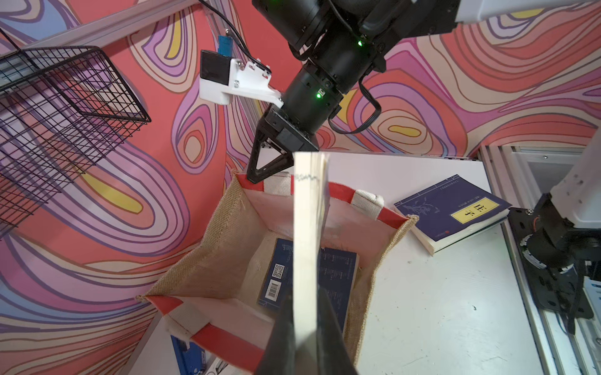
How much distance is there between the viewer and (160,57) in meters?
0.471

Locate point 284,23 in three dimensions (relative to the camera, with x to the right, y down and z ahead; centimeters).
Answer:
(-1.7, -14.7, 20.4)

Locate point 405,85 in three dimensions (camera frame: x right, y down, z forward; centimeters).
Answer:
(27.5, -24.5, 55.7)

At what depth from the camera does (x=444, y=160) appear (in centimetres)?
60.5

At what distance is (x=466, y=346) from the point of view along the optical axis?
35.4cm

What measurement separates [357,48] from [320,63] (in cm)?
3.9

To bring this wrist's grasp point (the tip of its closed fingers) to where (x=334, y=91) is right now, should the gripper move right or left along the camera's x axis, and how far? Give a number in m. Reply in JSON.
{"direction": "right", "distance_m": 0.036}

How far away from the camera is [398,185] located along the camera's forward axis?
582mm

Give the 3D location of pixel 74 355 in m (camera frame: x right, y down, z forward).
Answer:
(-0.409, 0.288, 0.377)

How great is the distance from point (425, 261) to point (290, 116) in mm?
416

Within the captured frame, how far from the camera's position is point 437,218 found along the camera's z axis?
1.503ft

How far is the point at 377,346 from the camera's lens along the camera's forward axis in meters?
0.376

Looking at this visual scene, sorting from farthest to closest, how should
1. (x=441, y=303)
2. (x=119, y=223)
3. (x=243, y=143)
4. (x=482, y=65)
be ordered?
(x=243, y=143) > (x=482, y=65) > (x=119, y=223) > (x=441, y=303)

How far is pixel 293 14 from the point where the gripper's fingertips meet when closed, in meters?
0.224

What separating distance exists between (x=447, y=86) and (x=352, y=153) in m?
0.291

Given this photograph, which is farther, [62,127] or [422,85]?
[422,85]

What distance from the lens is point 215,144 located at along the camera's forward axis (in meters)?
0.648

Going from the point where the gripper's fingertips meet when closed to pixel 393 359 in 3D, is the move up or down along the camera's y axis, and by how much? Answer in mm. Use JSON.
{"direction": "down", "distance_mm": 232}

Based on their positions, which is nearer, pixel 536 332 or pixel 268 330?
pixel 268 330

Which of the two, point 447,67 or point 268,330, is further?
point 447,67

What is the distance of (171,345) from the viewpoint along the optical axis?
44.3cm

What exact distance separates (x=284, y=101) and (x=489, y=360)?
0.491m

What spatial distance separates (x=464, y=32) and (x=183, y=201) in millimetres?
756

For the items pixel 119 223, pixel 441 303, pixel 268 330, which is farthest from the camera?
pixel 119 223

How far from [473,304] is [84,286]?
2.355ft

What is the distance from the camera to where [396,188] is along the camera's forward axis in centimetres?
57.7

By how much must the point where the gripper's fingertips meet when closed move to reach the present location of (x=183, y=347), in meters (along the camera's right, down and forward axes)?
(-0.233, 0.252, 0.318)
